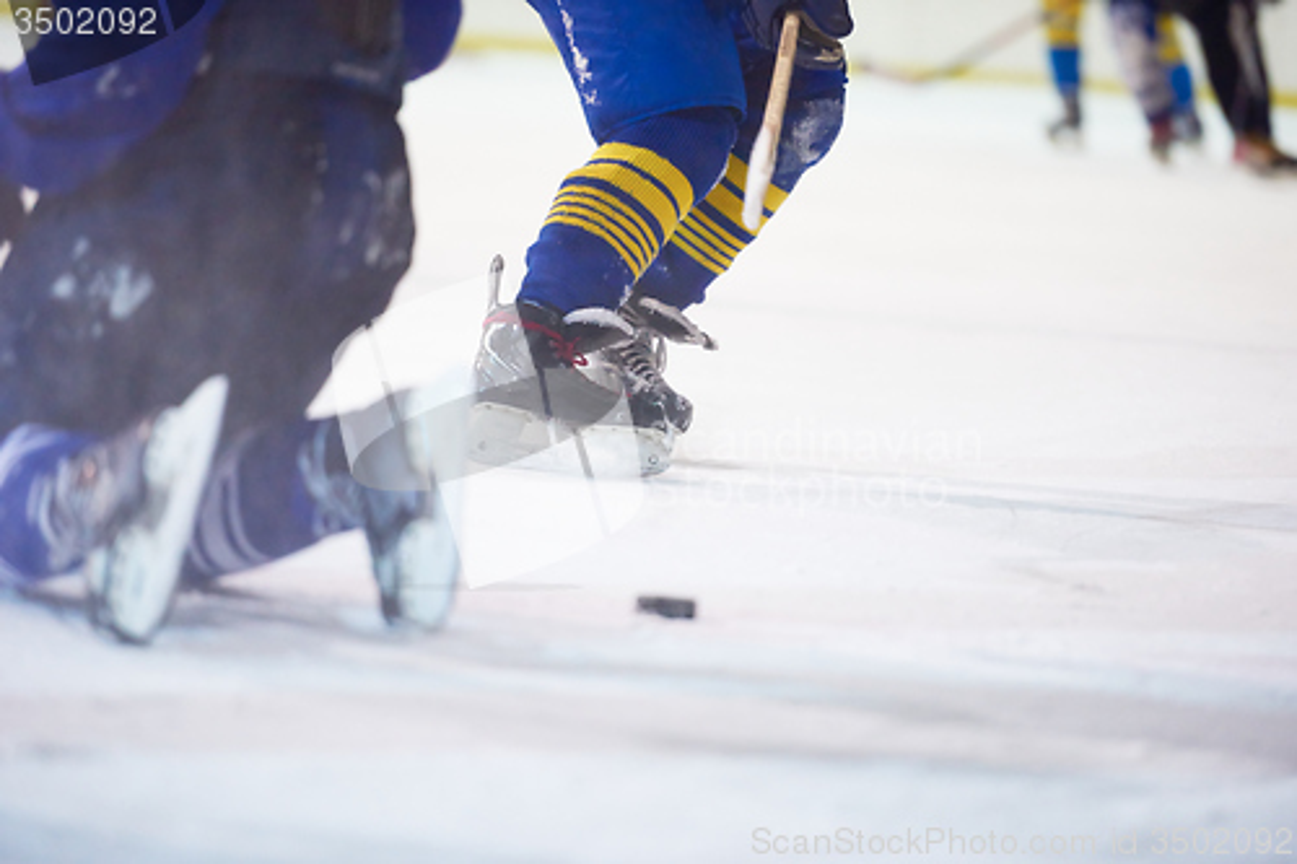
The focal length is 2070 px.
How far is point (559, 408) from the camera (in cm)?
326.6
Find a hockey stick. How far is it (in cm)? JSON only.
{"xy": [771, 125], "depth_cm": 308.0}
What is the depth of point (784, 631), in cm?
265.5
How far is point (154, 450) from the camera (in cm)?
245.2
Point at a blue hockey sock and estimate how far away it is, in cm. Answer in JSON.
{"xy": [626, 208], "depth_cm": 312.2}
